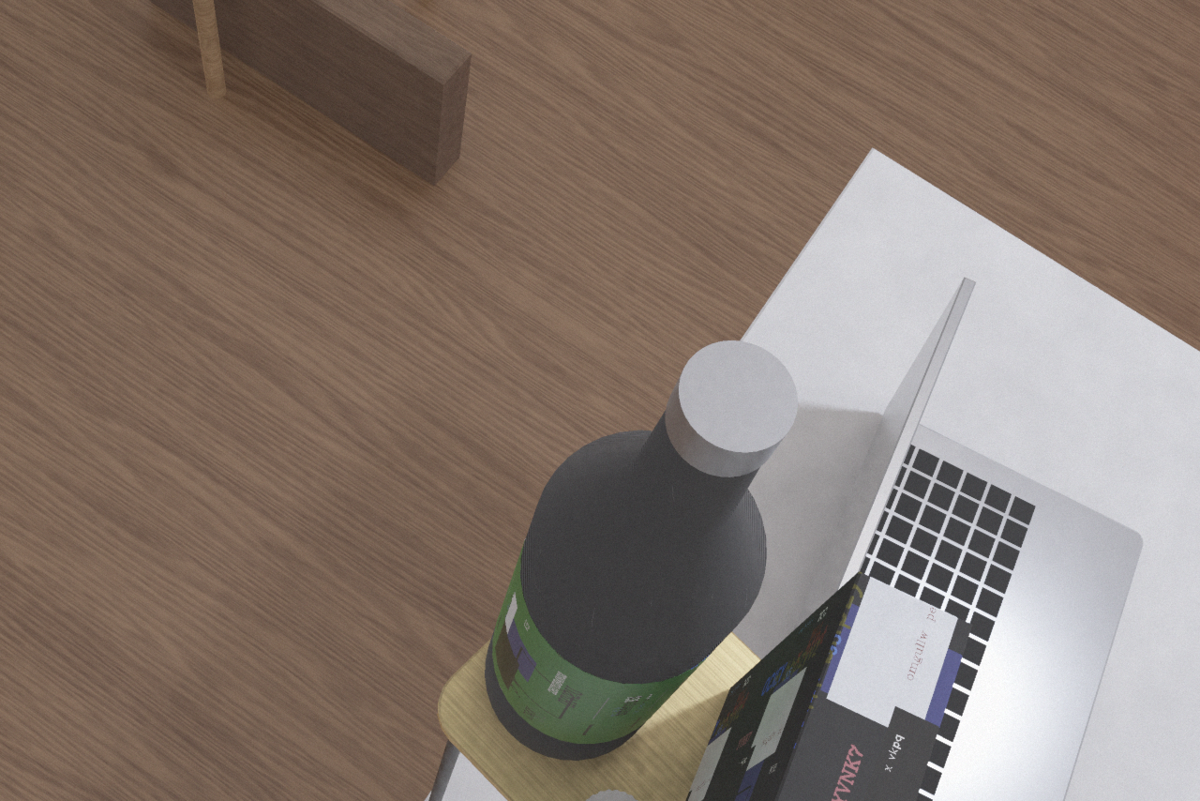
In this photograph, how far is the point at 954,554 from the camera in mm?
991

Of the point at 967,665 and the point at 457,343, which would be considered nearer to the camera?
the point at 967,665

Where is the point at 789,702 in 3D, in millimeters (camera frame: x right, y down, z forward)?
(64, 102, 478)

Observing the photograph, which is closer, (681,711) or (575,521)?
(575,521)

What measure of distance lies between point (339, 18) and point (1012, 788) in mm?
1411

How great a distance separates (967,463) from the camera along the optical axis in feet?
3.353

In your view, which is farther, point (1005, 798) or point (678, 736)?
point (1005, 798)

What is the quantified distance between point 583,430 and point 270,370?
448 mm

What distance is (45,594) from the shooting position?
71.68 inches

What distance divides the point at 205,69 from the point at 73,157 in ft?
0.756

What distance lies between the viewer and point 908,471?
3.321ft

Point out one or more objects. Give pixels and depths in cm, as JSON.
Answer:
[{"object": "bottle", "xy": [639, 560], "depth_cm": 40.9}]

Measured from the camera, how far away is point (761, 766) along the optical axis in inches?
18.73

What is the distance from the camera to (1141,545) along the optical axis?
101.7 centimetres

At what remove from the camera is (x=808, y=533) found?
99.4 centimetres

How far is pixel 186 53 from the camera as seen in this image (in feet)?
7.142

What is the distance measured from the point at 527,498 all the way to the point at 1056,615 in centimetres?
107.3

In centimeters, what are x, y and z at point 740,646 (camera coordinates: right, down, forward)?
(6.3, 11.0, 63.7)
